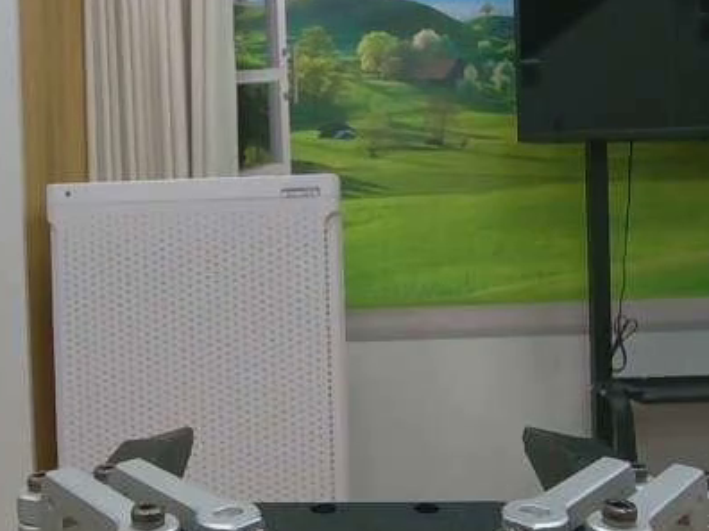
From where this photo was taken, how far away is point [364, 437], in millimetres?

1841 mm.

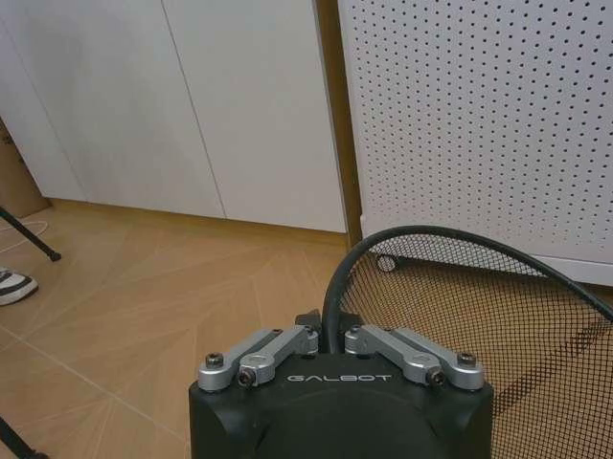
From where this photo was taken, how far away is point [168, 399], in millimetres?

649 mm.

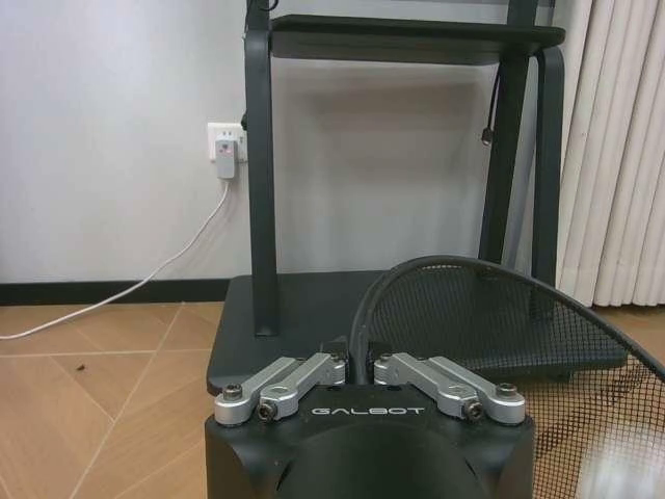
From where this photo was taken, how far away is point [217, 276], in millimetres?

1027 mm.

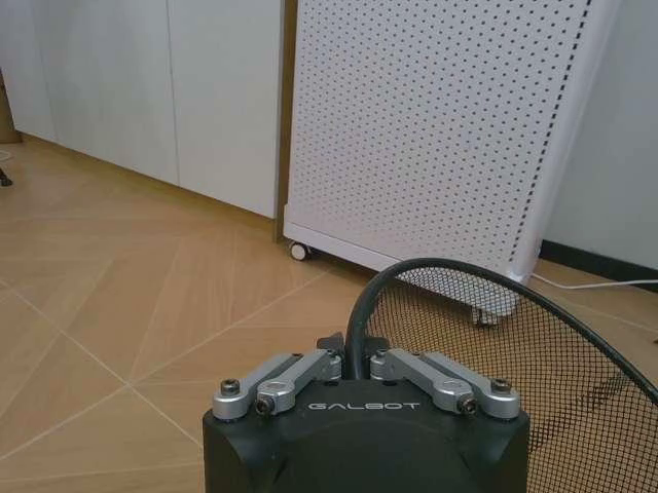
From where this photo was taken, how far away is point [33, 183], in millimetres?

1416 mm.

